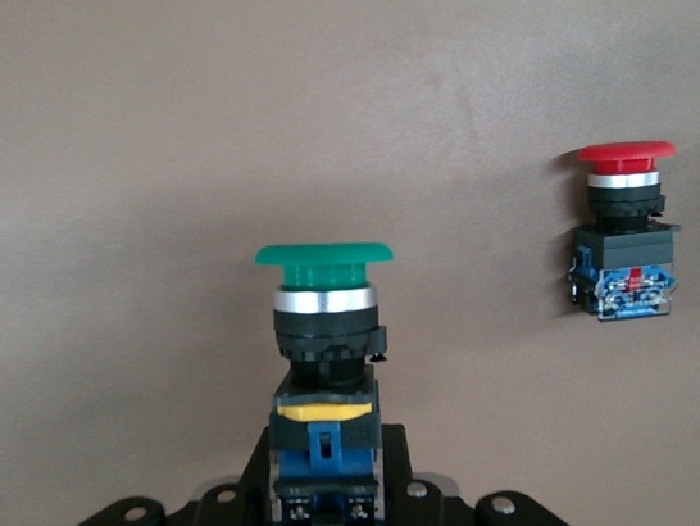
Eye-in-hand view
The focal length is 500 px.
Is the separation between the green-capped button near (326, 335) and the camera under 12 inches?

yes

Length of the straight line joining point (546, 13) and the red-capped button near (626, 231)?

4.1 inches

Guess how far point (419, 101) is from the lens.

9.0 inches

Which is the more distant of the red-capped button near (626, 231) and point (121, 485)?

point (121, 485)

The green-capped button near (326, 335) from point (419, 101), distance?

5.6 inches

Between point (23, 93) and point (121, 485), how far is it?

7.7 inches

